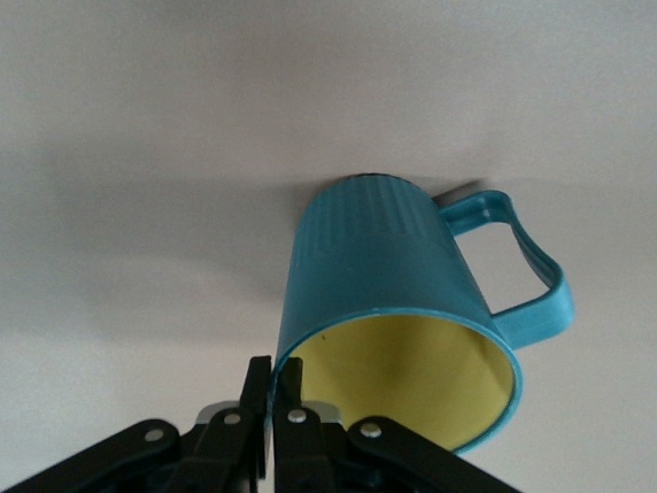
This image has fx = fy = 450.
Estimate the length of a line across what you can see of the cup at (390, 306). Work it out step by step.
Real span ≈ 10.1 cm
Endpoints: (286, 289), (553, 334)
Apparent span = √((553 - 286)² + (334 - 289)²) = 271 px
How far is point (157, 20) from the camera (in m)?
0.175
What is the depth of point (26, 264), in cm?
24.6
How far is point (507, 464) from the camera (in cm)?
32.6
